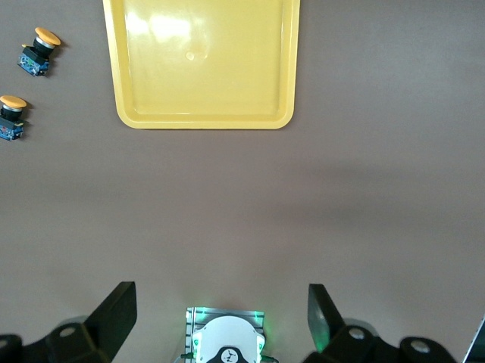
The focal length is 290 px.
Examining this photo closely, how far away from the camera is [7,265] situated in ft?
2.245

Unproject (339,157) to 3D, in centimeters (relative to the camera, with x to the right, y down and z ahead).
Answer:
(19.8, -5.4, 61.2)

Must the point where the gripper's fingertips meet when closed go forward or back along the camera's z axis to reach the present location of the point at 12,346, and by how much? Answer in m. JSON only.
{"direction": "back", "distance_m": 0.064}

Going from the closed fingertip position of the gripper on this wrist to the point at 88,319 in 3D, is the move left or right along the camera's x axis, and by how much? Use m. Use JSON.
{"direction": "left", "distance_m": 0.051}

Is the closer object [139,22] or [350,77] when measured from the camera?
[139,22]

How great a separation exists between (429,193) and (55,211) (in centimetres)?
82.5

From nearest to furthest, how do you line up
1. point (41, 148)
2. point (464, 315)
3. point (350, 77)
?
point (350, 77)
point (41, 148)
point (464, 315)

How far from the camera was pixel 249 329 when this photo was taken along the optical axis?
0.729m

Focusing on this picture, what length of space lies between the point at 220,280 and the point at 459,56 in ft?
2.252

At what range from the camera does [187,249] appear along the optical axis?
0.678 m

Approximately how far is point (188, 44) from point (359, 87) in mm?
336

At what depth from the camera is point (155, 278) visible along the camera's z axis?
2.302ft

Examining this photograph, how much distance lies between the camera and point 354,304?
2.410 feet

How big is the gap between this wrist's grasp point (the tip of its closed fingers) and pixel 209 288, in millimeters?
589

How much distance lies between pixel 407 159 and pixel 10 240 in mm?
899

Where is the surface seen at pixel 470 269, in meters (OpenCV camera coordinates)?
(0.551, 0.212, 0.706)

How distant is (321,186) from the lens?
0.633 meters

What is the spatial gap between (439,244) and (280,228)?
38.0 cm

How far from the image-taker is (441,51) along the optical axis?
1.800ft

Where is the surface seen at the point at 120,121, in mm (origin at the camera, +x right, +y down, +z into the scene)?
(-248, -123, 582)

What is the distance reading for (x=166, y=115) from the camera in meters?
0.577

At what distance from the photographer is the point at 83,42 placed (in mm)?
535

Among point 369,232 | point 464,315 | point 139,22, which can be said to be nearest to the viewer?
point 139,22

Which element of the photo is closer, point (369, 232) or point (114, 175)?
point (114, 175)

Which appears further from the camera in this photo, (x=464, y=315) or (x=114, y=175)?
(x=464, y=315)

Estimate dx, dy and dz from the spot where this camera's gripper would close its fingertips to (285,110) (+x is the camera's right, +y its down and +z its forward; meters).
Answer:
(0.090, -0.196, 0.391)

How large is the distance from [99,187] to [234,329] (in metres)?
0.454
